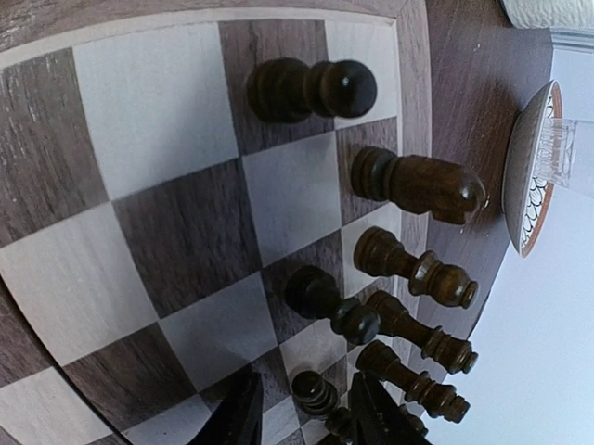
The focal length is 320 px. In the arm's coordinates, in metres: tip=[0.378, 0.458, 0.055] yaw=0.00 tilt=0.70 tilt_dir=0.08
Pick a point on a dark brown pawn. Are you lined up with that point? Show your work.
Dark brown pawn: pixel (288, 90)
Spot straight below the gripper: (283, 368)
Error right in the image ~ -0.005 m
Error up in the image ~ 0.087 m
Image right, in the arm's axes = (cos(yaw), sin(yaw)) = (cos(0.00), sin(0.00)) = (1.000, 0.000)
Image up, in the arm's axes = (-sin(yaw), cos(yaw)) = (0.000, 1.000)
Move = error right * image right + error up * image up = -0.005 * (1.000, 0.000) + 0.087 * (0.000, 1.000) = (-0.005, 0.087) m
New position = tip + move = (0.378, 0.458) + (-0.005, 0.087) = (0.373, 0.545) m
Distance to move = sqrt((-0.005)**2 + 0.087**2) = 0.087 m
Lined up (within 0.02 m)? 0.087 >= 0.02, so no
